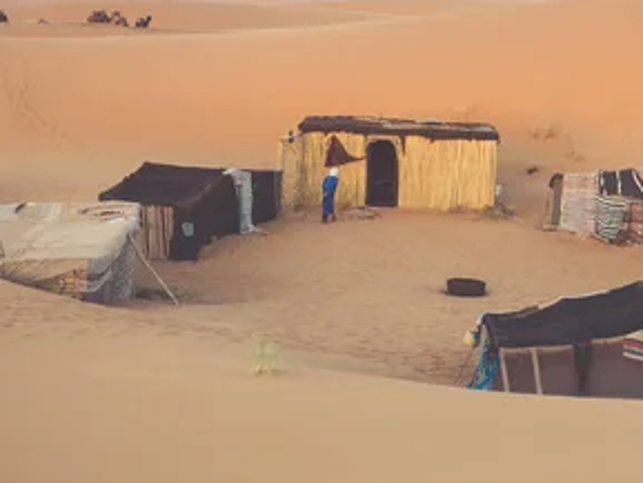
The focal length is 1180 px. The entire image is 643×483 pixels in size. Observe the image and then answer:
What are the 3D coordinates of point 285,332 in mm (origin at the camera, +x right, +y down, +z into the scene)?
(-430, 1118, 14495)

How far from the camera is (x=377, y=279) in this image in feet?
60.8

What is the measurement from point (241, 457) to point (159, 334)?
16.5 feet

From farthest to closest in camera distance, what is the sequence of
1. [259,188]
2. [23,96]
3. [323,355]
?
[23,96] → [259,188] → [323,355]

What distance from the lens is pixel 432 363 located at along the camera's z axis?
13.3 meters

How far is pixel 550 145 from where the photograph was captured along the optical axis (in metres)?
29.9

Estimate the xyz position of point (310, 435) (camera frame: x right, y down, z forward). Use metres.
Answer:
(-0.07, 1.23, 7.49)

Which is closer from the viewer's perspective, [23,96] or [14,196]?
[14,196]

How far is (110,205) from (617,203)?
9153 millimetres

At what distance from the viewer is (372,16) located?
70.2 meters

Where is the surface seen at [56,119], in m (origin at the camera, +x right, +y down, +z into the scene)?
(-7.15, -3.31, 33.25)

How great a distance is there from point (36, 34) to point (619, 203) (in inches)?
1227

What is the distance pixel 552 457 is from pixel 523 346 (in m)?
4.55

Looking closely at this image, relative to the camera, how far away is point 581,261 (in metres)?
20.2

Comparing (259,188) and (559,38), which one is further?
(559,38)

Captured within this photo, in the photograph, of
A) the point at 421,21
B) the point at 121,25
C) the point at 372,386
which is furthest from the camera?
the point at 121,25

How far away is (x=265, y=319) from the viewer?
15.4m

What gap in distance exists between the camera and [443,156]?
2360cm

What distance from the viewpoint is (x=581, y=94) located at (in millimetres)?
33283

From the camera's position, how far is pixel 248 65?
121 ft

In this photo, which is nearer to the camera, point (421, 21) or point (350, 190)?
point (350, 190)

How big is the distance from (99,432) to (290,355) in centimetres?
497

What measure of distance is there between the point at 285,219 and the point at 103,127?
11.2 meters
